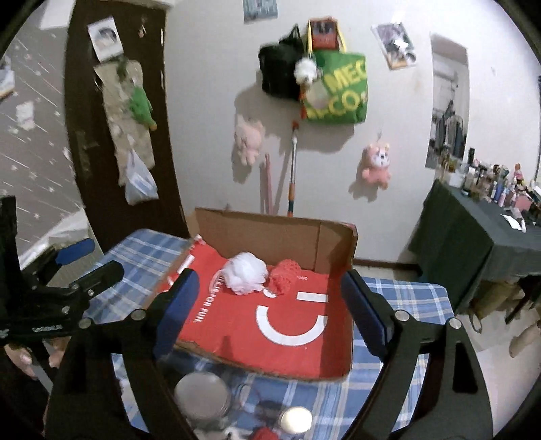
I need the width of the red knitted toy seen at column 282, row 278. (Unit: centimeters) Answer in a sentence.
The width across the red knitted toy seen at column 282, row 278 works out to 5.5 cm.

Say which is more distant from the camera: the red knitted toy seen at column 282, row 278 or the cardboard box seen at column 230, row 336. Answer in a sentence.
Comparing the cardboard box seen at column 230, row 336 and the red knitted toy seen at column 282, row 278, the more distant object is the red knitted toy.

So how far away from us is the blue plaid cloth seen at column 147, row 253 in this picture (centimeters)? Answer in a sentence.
The blue plaid cloth seen at column 147, row 253 appears at a camera distance of 53.5 cm.

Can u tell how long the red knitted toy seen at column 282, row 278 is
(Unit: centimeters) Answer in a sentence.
The object referred to as the red knitted toy seen at column 282, row 278 is roughly 7.9 cm long.

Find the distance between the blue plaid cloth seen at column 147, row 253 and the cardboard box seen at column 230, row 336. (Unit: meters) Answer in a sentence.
A straight line from the blue plaid cloth seen at column 147, row 253 to the cardboard box seen at column 230, row 336 would be 0.371 m long.

